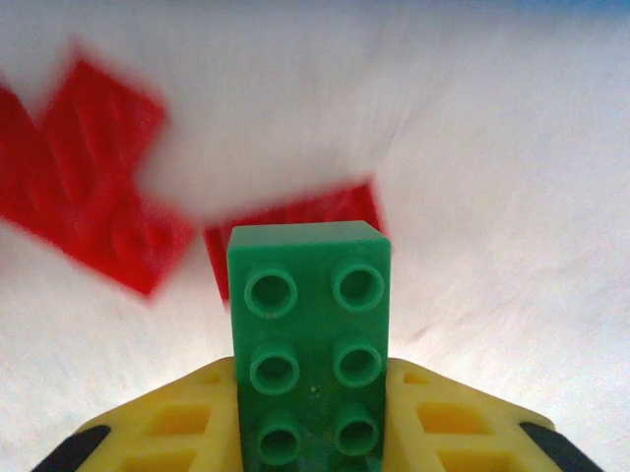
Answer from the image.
Need depth of the spot at (x=171, y=370) from the camera. (in cm)
approximately 15.8 cm
Could you work out the distance between the spot at (x=613, y=365) and the spot at (x=540, y=381) (cm)?
approximately 3.7 cm
What's the depth of the spot at (x=78, y=20) in this frame (cm)?
approximately 14.7 cm
What's the distance from my viewpoint to the spot at (x=558, y=150) (cm)?
approximately 17.1 cm
If I drew a straight line from the spot at (x=558, y=150) to the spot at (x=339, y=343), how long would it be (cm)?
approximately 15.5 cm
For this image, determine the depth of the spot at (x=378, y=25). (in cm)
approximately 16.0 cm
Find out if the spot at (x=339, y=343) is farther than 3 cm from the camera
True or false?
true
Please determine how far apart the spot at (x=171, y=370) and the spot at (x=78, y=20) are. (in cm)
approximately 14.2 cm
